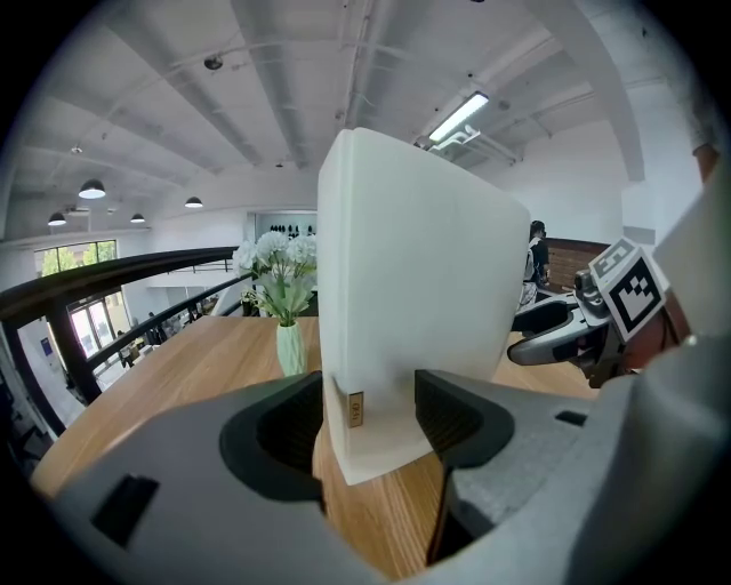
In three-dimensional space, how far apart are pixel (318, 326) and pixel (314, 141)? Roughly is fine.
485 cm
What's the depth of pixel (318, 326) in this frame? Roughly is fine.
56 cm
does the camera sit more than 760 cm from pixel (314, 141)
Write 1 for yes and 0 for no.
0
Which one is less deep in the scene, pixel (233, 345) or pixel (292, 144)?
pixel (233, 345)
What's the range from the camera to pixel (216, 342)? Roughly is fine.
40 cm
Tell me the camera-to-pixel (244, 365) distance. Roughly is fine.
33 cm
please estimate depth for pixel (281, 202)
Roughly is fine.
511 cm
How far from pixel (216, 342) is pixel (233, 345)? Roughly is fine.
7 cm
